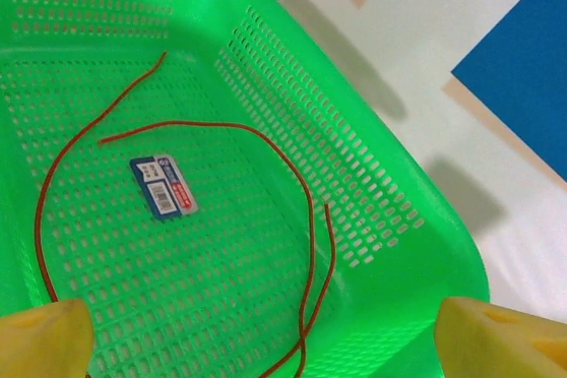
Question: To point the jaws dead-on at the green basket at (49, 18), how much should they move horizontally and vertically in the tool frame? A rough figure will do. Reply in plain English.
Answer: Needs 0.17 metres to the left and 0.04 metres up to point at the green basket.

Question: How far is the green basket beyond where the jaws currently end, along the gripper axis? A rough figure will do. Tell me briefly.
Answer: 0.27 metres forward.

